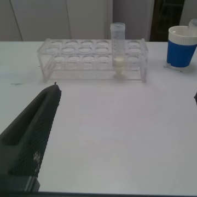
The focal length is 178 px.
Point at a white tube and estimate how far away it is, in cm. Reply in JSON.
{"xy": [118, 44], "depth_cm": 37.2}
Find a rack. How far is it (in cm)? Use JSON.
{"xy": [82, 54], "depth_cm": 38.8}
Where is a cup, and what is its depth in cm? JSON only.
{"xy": [183, 46], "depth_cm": 41.1}
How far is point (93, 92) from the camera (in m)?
0.384
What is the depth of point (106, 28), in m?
1.072
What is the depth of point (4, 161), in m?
0.068
